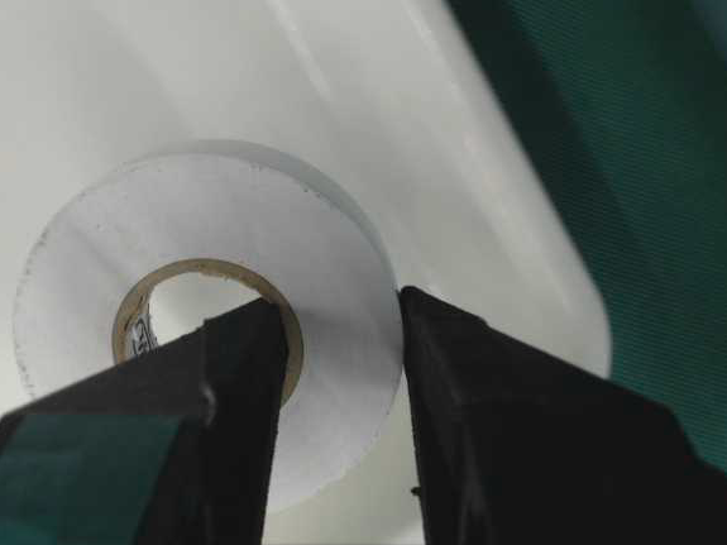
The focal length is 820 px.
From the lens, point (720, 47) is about 24.7 centimetres away.
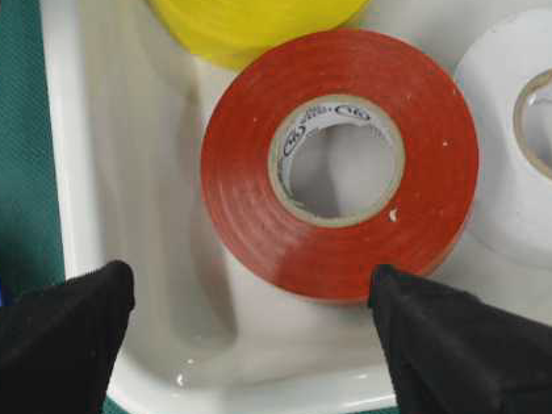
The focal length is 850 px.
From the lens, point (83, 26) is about 22.1 centimetres away.
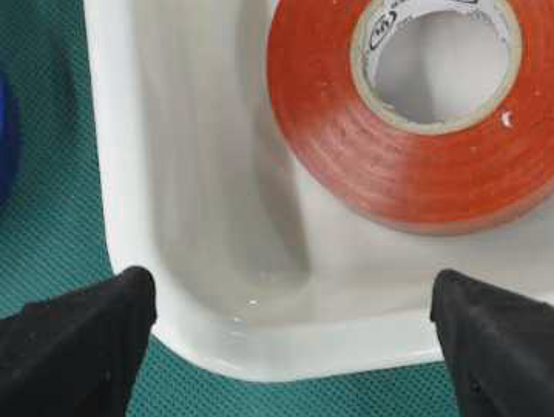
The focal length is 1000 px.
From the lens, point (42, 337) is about 11.4 centimetres away.
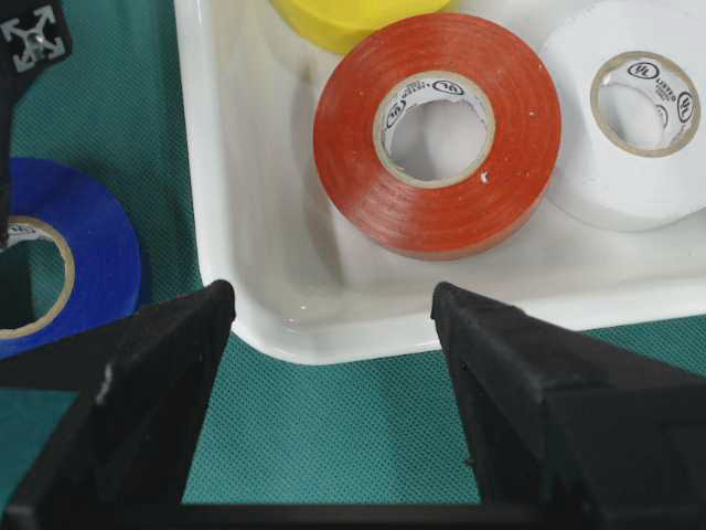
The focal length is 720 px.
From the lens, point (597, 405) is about 8.5 centimetres away.
